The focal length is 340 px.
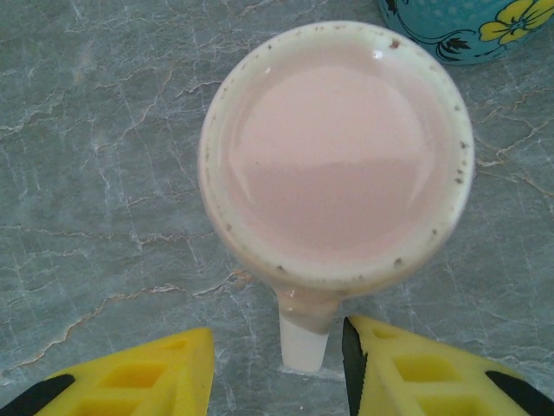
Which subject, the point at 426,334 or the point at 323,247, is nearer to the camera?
the point at 323,247

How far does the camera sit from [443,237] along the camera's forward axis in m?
0.063

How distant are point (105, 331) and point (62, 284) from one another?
36 mm

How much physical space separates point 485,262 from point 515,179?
40 millimetres

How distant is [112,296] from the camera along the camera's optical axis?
0.600 ft

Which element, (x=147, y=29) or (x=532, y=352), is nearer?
(x=532, y=352)

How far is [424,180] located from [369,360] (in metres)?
0.037

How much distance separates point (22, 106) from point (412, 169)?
0.218 meters

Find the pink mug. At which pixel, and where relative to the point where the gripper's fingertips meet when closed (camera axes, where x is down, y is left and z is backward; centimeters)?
[338, 147], offset (-4.6, -1.1, 2.9)

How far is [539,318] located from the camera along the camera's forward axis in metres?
0.153

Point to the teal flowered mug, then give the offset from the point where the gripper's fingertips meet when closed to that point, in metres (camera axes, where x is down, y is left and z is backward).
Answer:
(463, 23), offset (-0.106, -0.073, -0.037)

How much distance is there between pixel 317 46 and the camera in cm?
6.5

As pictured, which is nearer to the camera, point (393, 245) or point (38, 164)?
point (393, 245)

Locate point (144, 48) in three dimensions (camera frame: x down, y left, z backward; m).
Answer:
(-0.086, 0.069, -0.181)

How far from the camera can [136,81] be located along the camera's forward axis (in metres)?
0.182

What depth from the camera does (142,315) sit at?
180 millimetres

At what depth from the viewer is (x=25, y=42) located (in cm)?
19.2

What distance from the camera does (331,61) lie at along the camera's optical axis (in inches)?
2.55

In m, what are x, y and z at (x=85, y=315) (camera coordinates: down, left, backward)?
(0.058, 0.103, -0.185)
